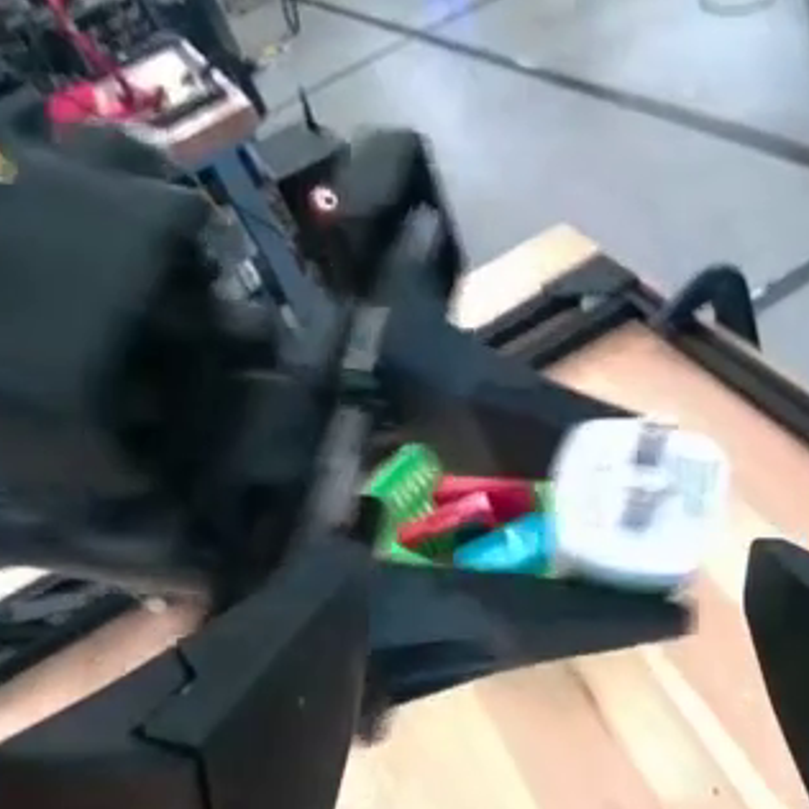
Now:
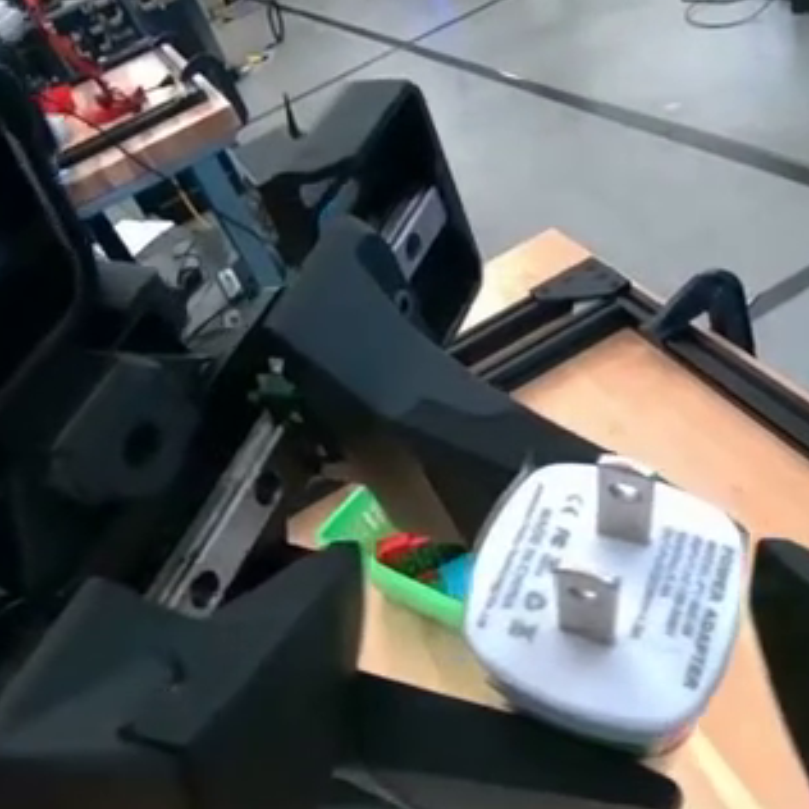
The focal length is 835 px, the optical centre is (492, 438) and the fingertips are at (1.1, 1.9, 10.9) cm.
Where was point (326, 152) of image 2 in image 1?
[365, 195]
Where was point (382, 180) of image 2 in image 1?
[401, 214]
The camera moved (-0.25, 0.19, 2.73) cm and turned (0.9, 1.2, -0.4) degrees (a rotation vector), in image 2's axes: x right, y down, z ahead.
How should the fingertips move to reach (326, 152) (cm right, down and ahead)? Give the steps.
Match in image 1: (365, 195)
Lens distortion: small
With the camera's turn undone = (365, 195) rotated by (-0.9, -1.2, 0.4) degrees = (349, 207)
Parallax in y = 207 - 152 = 55 px
Pixels from centre = 207 - 438 = -231 px
Depth = (focal length * move down - pixels from centre * move ahead) / parallax = (835 * 0.19 - (-231) * 2.73) / 55 = (158.65 - (-630.63)) / 55 = 789.28 / 55 = 14.4 cm
Right of the camera = (x - centre x) * depth / focal length = (326 - 492) * 14.4 / 835 = -2.9 cm
Down from the camera = (y - centre y) * depth / focal length = (152 - 438) * 14.4 / 835 = -4.9 cm
From the fingertips = (right, down, depth) - fingertips = (-2.9, -4.9, 14.4) - (1.1, 1.9, 10.9) = (-4.0, -6.8, 3.5) cm
Between the fingers? no
